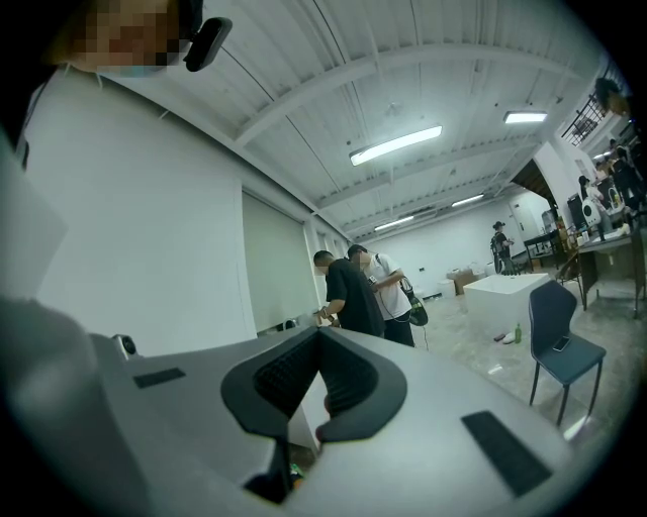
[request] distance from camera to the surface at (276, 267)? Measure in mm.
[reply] 1869 mm.
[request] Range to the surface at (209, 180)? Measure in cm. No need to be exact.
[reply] 106 cm.
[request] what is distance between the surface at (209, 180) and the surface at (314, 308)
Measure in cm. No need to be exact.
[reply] 220 cm.
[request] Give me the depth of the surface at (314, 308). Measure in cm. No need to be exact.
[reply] 241 cm.
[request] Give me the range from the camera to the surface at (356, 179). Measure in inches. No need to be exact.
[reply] 99 in.
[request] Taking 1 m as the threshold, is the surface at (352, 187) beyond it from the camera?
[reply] Yep.
